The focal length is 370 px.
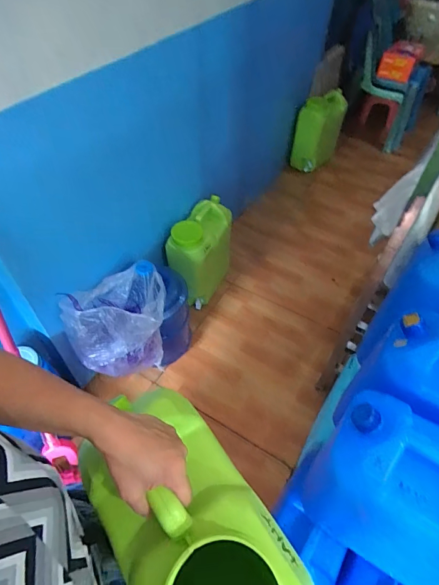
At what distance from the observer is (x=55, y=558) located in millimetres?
272

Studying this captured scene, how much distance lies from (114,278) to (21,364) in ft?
2.859

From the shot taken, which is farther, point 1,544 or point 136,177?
point 136,177

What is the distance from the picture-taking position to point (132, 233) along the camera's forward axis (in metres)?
1.626

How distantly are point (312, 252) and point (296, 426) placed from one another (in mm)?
1027

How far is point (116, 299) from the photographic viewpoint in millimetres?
1250

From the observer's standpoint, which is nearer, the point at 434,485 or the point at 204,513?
the point at 204,513

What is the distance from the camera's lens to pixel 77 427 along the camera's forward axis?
38.0cm

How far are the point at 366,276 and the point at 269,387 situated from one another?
78.0 cm

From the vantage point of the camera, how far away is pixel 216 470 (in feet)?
1.510

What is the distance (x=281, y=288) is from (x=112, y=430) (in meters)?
1.575

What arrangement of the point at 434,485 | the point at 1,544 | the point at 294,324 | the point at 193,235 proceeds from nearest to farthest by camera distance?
the point at 1,544
the point at 434,485
the point at 193,235
the point at 294,324

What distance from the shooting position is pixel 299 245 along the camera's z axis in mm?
2112

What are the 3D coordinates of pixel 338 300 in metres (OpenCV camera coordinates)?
(0.586, 0.038, 1.817)

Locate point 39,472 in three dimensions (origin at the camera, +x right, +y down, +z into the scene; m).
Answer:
(-0.143, 0.143, 0.293)

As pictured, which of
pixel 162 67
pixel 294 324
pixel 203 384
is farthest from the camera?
pixel 294 324

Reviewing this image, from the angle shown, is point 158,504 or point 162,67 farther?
point 162,67

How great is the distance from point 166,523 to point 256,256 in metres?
1.727

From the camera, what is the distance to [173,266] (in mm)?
1536

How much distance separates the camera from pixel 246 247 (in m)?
2.050

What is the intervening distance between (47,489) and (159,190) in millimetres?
1262

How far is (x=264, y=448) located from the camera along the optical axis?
1357 mm

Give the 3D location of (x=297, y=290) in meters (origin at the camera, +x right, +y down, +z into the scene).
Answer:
(0.398, -0.008, 1.873)
